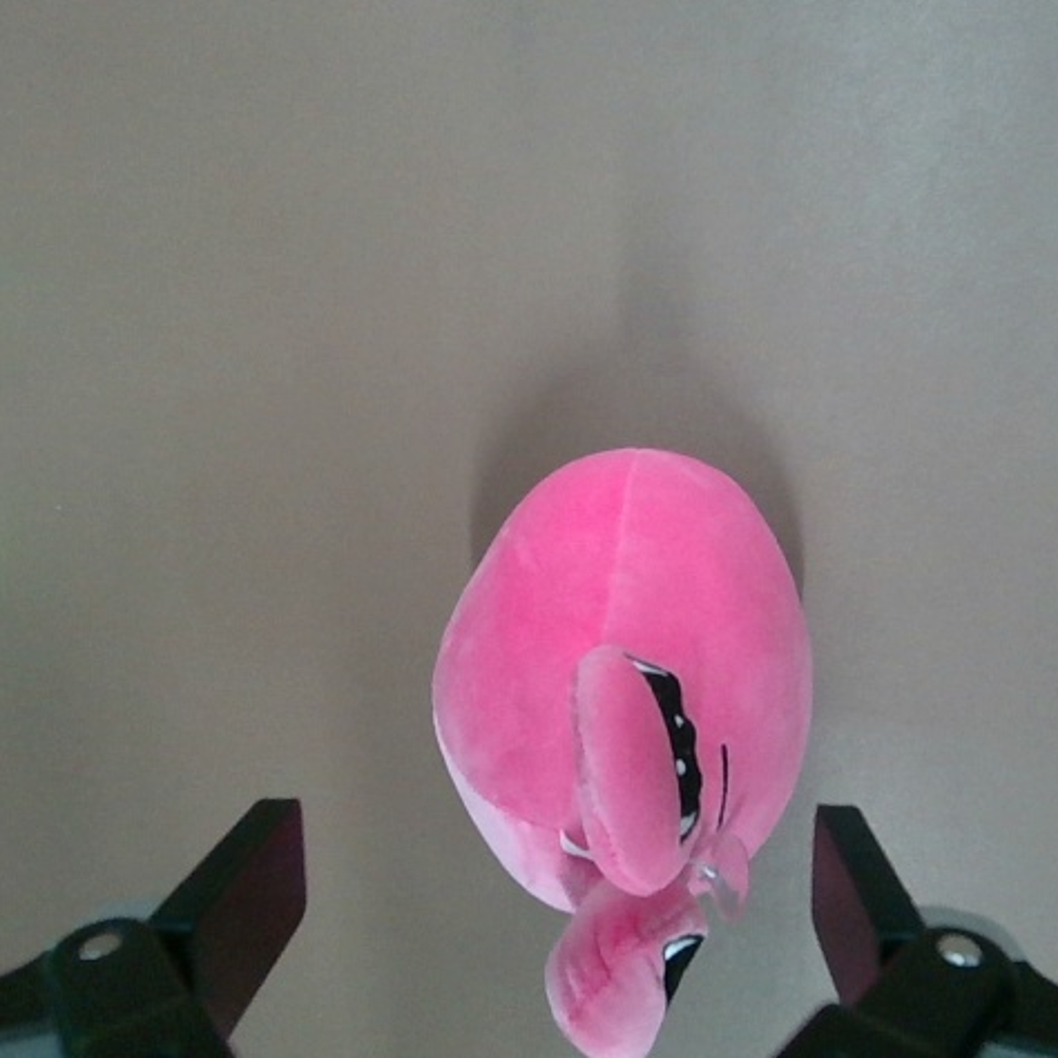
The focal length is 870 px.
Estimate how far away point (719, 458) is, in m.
0.372
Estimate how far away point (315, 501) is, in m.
0.420
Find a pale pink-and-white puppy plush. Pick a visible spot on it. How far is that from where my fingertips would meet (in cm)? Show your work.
Where the fingertips would meet: pixel (559, 859), depth ~ 16.4 cm
Pale pink-and-white puppy plush: pixel (623, 668), depth ~ 23.1 cm
Forward = object depth - fingertip depth = 23.1 - 16.4 = 6.7 cm
Right of the fingertips ~ 1.3 cm
Down from the fingertips ~ -2.6 cm
Distance = sqrt(forward**2 + right**2 + down**2) = sqrt(6.7**2 + 1.3**2 + (-2.6)**2) = 7.3 cm
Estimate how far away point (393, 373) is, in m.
0.398
